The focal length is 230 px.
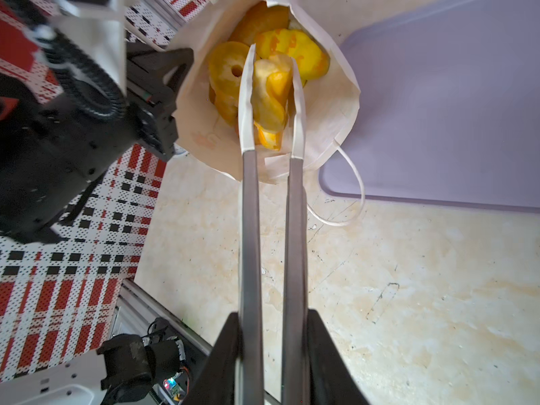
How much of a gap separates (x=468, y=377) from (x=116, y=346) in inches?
18.22

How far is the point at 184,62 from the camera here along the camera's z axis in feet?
0.750

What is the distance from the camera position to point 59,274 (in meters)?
0.545

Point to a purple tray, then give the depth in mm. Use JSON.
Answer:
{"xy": [466, 105], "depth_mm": 273}

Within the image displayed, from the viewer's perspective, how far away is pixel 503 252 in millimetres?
234

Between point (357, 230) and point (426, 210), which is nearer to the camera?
point (426, 210)

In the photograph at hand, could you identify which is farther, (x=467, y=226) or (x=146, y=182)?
(x=146, y=182)

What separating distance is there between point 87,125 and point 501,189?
0.389 meters

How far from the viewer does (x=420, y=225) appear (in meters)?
0.280

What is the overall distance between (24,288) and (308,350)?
713 mm

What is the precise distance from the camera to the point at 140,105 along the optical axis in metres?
0.172

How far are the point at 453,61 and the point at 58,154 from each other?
0.427 m

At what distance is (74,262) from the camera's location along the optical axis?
56.6cm

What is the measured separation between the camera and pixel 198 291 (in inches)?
18.83

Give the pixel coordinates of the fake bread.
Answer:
(294, 52)

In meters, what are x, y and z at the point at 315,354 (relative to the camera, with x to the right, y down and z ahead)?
(0.013, 0.039, 0.064)

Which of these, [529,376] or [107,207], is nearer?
[529,376]

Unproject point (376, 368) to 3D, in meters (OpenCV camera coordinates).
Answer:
(0.128, 0.187, 0.278)

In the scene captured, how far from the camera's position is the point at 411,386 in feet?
0.839
